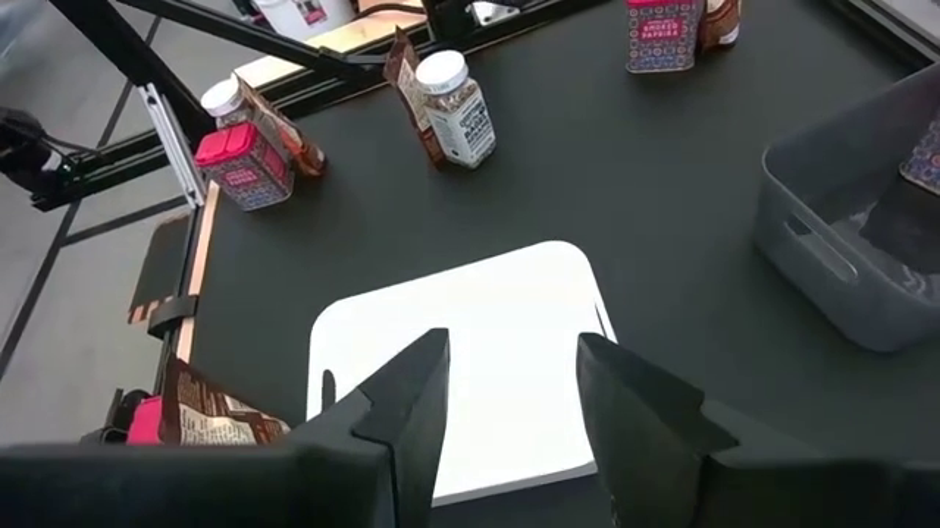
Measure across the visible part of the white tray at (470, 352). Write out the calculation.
Real size ≈ 14.1 cm
Edges: (432, 275), (494, 493)
Size in pixels = √((494 - 432)² + (493 - 275)²) = 227 px
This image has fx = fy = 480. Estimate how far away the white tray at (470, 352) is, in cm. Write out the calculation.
Distance from the camera = focal length × real size / size in pixels = 480 × 14.1 / 227 = 29.8 cm
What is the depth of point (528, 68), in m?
0.553
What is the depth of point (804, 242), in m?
0.303
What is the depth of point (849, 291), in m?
0.283
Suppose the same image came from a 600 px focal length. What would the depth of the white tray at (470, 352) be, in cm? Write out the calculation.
Distance from the camera = focal length × real size / size in pixels = 600 × 14.1 / 227 = 37.3 cm
